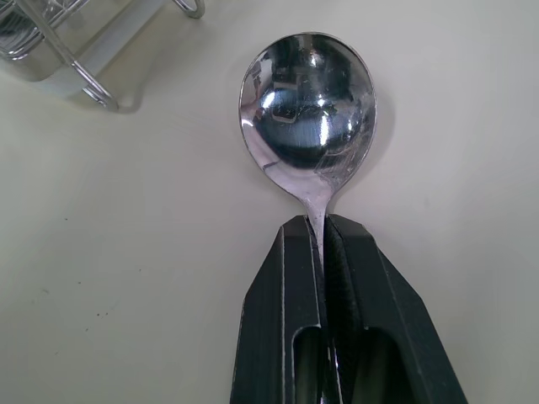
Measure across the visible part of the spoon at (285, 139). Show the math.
Real span: about 3.8 cm
Edge pixels: (240, 123), (358, 166)
Span in the image = sqrt((358 - 240)^2 + (166 - 123)^2) = 126 px
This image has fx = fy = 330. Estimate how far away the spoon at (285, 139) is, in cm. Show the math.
Distance = focal length * real span / span in the image = 330 * 3.8 / 126 = 10.0 cm
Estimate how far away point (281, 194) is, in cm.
10.6
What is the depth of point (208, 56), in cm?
12.4
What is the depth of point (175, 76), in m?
0.122
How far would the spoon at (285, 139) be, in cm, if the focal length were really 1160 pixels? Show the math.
Distance = focal length * real span / span in the image = 1160 * 3.8 / 126 = 35.0 cm
